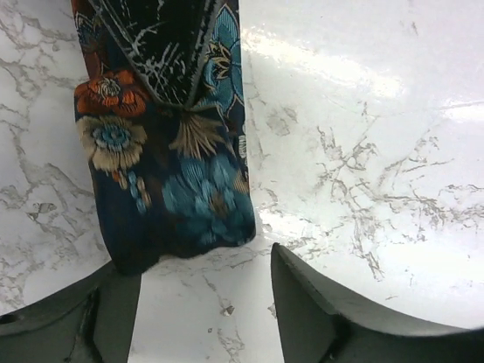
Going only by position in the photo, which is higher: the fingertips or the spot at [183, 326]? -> the fingertips
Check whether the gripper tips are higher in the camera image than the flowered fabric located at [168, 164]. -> no
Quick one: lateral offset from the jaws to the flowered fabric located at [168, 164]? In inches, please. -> 0.5 inches left
